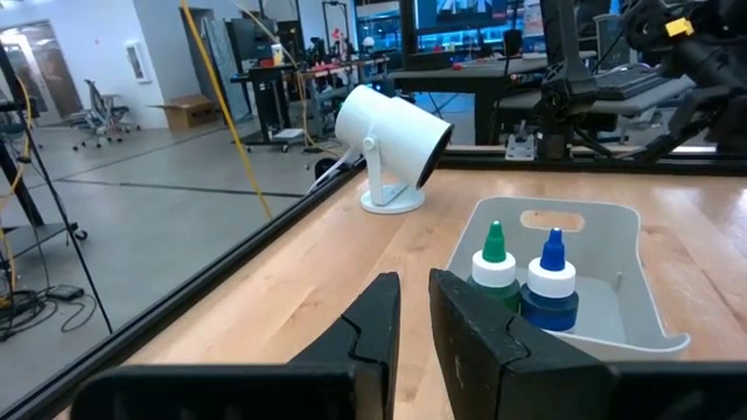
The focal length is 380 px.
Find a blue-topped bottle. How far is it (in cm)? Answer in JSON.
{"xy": [549, 291], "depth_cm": 22.8}
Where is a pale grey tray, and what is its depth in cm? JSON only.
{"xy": [619, 331], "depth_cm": 30.6}
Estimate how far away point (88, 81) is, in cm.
488.6
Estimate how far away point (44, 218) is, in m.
2.671
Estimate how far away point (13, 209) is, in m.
2.653
